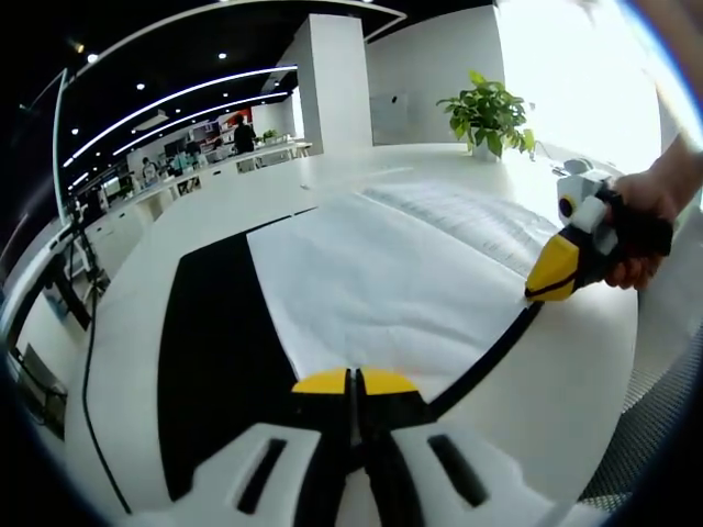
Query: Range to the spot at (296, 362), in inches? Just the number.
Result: 5.1
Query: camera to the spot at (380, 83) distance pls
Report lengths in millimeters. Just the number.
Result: 2886
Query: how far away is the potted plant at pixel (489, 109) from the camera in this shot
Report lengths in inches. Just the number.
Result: 22.9
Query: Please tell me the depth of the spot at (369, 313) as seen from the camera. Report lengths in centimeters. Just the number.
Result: 15.7
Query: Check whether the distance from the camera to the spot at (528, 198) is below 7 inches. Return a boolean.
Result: False
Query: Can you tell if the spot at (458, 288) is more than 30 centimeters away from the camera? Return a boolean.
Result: False
